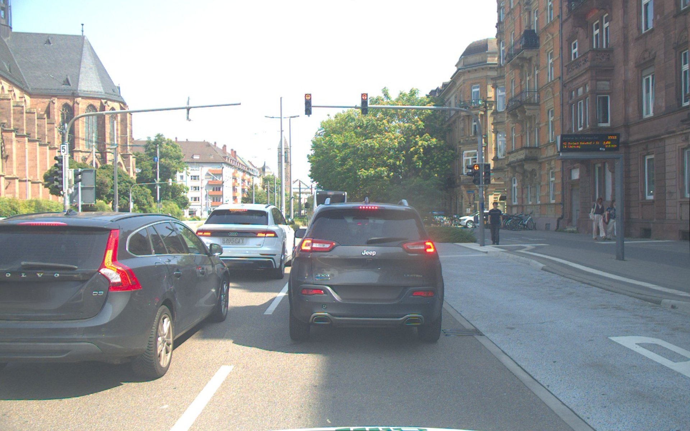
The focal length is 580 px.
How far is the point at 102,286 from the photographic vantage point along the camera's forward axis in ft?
15.5

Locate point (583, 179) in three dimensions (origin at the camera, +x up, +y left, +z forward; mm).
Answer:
(1731, -12758, 31875)

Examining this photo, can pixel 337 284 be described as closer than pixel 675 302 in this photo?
Yes

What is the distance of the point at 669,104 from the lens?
940 inches

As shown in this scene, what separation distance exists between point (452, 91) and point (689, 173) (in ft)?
159

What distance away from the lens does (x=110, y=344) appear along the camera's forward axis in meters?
4.62

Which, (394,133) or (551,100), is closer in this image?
(551,100)

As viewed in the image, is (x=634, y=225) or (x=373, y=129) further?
(x=373, y=129)

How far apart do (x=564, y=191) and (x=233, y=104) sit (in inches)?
846

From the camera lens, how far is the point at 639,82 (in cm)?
2631

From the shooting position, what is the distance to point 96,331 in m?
4.68

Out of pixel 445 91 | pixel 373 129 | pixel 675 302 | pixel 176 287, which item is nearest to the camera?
pixel 176 287

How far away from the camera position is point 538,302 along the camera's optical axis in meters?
9.48

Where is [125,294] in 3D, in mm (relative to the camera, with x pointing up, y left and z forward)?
(-639, 1825, 4714)

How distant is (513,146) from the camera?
45519 mm

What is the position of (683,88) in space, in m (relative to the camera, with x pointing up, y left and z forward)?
(4.73, -13.34, 23.26)

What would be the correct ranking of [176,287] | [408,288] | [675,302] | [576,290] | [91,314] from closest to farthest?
[91,314] < [176,287] < [408,288] < [675,302] < [576,290]

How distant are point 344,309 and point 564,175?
3181cm

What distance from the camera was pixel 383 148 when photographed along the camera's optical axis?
65.9m

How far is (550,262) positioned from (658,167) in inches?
527

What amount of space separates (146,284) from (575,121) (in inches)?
1143

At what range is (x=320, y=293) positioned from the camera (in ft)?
20.8

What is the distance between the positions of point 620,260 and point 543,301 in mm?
6961
